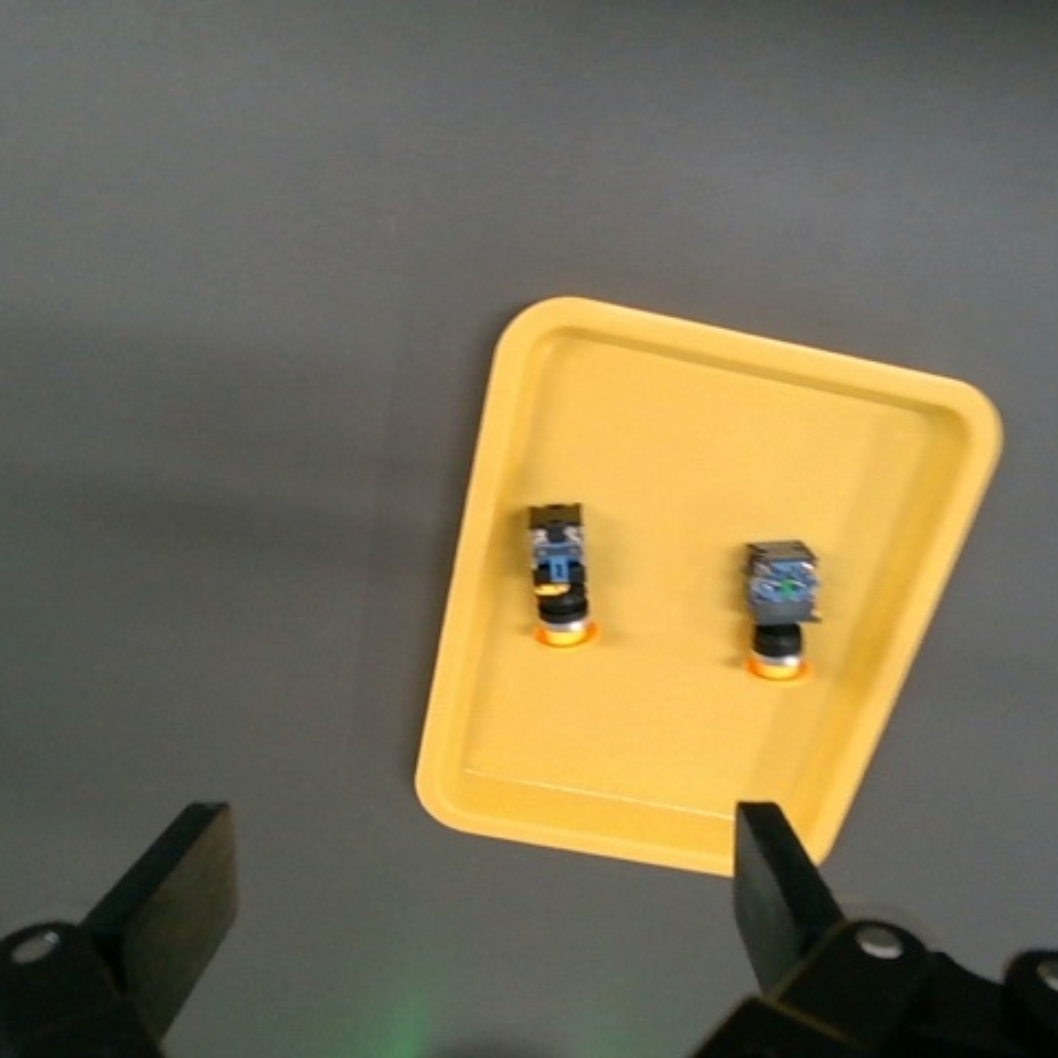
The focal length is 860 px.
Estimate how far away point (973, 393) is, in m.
0.43
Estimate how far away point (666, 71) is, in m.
0.40
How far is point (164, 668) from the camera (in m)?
0.53
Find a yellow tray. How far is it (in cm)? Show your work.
Position in the image: (697, 439)
Endpoints: (458, 551), (918, 643)
Size in pixels = √((918 - 458)² + (643 - 551)²) = 469 px
True size ≈ 26.3 cm
Depth = focal length · true size / size in pixels = 860 · 26.3 / 469 = 48.2 cm
